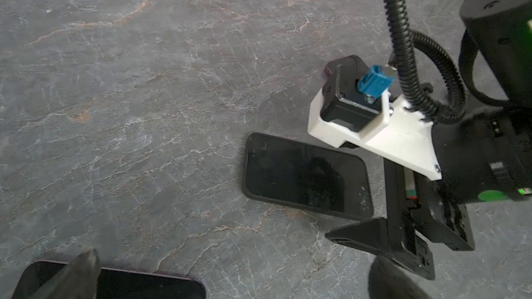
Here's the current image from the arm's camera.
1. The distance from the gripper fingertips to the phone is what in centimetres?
approximately 22.9 cm
